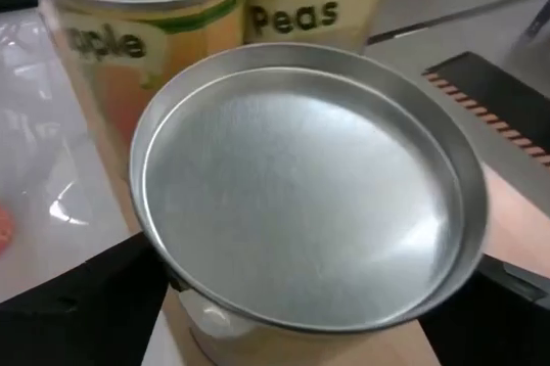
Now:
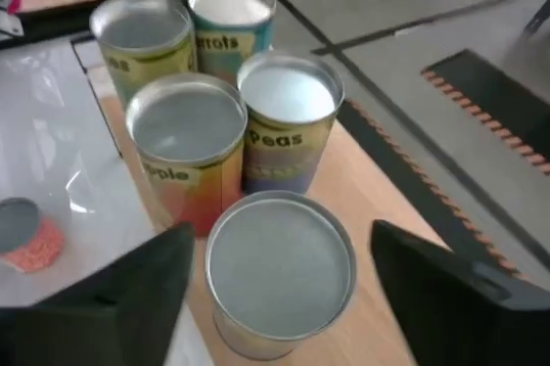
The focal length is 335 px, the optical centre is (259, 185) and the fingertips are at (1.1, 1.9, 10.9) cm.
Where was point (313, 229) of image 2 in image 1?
[372, 124]
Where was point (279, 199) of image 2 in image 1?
[298, 68]
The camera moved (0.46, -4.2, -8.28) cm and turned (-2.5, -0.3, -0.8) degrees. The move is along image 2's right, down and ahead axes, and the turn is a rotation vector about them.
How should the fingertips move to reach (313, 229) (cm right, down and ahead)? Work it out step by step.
Same point in image 1: (372, 124)
Lens distortion: small
With the camera's turn undone = (372, 124) rotated by (2.5, 0.3, 0.8) degrees = (376, 110)
Disparity in y = 110 - 229 = -119 px
Pixels from centre = 110 - 185 = -75 px
Depth = (focal length * move down - pixels from centre * move ahead) / disparity = (335 * (-4.2) - (-75) * (-8.28)) / (-119) = (-1407 - 621) / (-119) = -2028 / (-119) = 17.0 cm
Right of the camera = (x - centre x) * depth / focal length = (313 - 259) * 17.0 / 335 = 2.7 cm
Down from the camera = (y - centre y) * depth / focal length = (229 - 185) * 17.0 / 335 = 2.2 cm
From the fingertips = (right, down, depth) - fingertips = (2.7, 2.2, 17.0) - (1.1, 1.9, 10.9) = (1.6, 0.3, 6.1) cm
Between the fingers? no
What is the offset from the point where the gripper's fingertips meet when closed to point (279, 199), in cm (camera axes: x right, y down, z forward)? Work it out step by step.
Same point in image 1: (298, 68)
Lens distortion: small
With the camera's turn undone = (298, 68) rotated by (2.5, 0.3, 0.8) degrees = (302, 52)
Disparity in y = 52 - 199 = -147 px
Pixels from centre = 52 - 185 = -133 px
Depth = (focal length * move down - pixels from centre * move ahead) / disparity = (335 * (-4.2) - (-133) * (-8.28)) / (-147) = (-1407 - 1101.24) / (-147) = -2508.24 / (-147) = 17.1 cm
Right of the camera = (x - centre x) * depth / focal length = (279 - 259) * 17.1 / 335 = 1.0 cm
Down from the camera = (y - centre y) * depth / focal length = (199 - 185) * 17.1 / 335 = 0.7 cm
From the fingertips = (right, down, depth) - fingertips = (1.0, 0.7, 17.1) - (1.1, 1.9, 10.9) = (-0.1, -1.2, 6.2) cm
Between the fingers? no
